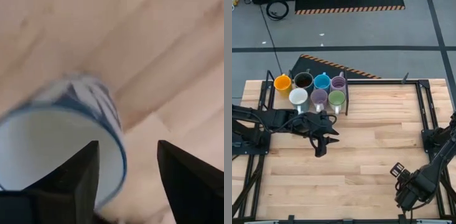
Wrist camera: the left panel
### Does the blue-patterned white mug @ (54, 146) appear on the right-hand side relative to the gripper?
No.

